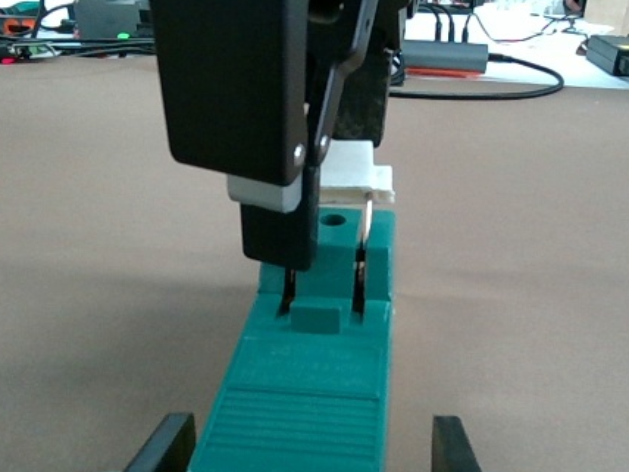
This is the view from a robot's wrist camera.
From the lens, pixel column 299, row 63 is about 0.123 m away.
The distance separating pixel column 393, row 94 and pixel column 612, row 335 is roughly 0.351 m.
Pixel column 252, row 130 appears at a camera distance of 0.128 m.
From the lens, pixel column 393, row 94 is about 0.515 m away.
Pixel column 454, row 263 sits 0.256 m from the camera.
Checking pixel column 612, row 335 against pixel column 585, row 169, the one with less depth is pixel column 612, row 335.
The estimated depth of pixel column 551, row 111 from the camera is 0.478 m.
